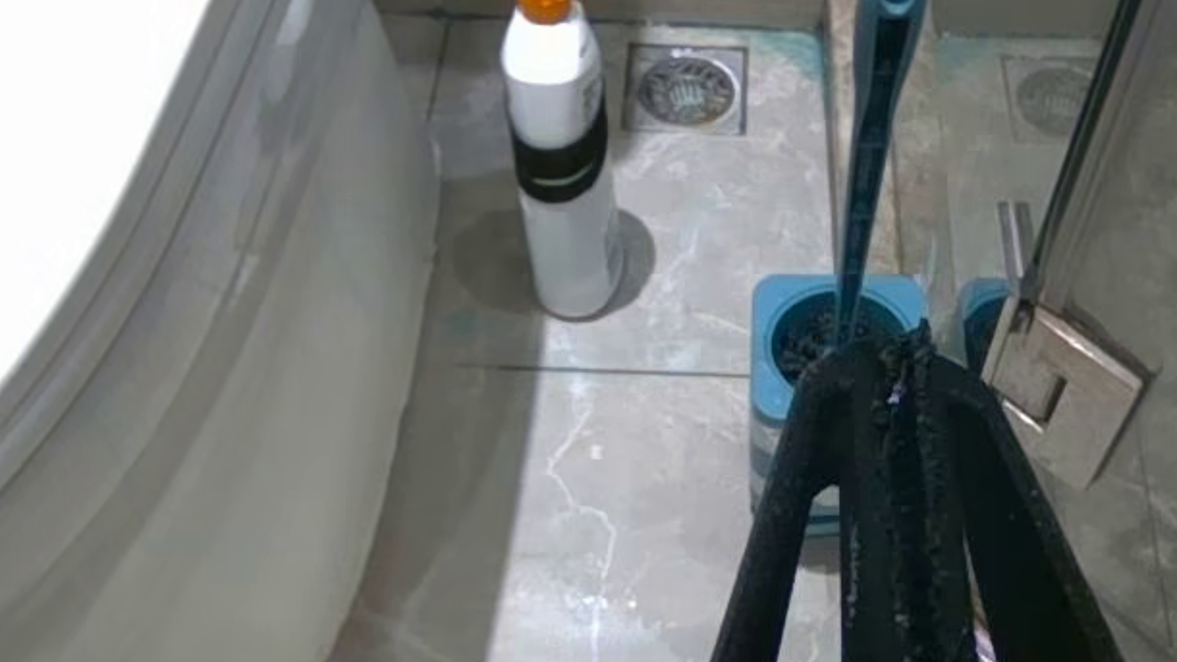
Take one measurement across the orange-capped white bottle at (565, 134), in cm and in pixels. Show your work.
Actual size ≈ 5.8 cm
Edge pixels: (509, 140), (609, 131)
Size in the image = √((609 - 509)² + (140 - 131)²) = 100 px
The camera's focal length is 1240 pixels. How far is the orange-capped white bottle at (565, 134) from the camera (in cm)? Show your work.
Depth = focal length · actual size / size in the image = 1240 · 5.8 / 100 = 71.9 cm
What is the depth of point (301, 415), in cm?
64.5
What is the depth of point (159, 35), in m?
0.441
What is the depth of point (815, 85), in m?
0.969
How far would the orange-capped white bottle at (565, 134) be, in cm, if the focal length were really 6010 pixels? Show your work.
Depth = focal length · actual size / size in the image = 6010 · 5.8 / 100 = 348.6 cm
